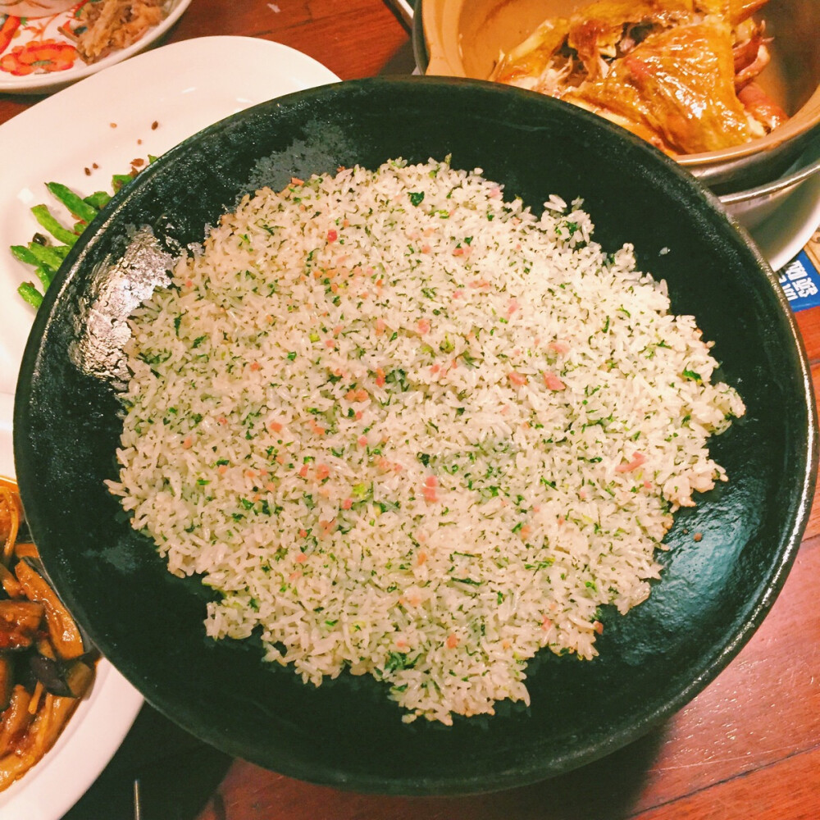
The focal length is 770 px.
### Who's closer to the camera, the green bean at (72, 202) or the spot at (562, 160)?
spot at (562, 160)

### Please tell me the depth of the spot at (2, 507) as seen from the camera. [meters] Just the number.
0.342

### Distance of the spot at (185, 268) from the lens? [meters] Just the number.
0.317

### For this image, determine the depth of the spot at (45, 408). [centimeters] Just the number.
27.4

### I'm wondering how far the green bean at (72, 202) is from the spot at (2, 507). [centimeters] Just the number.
16.1

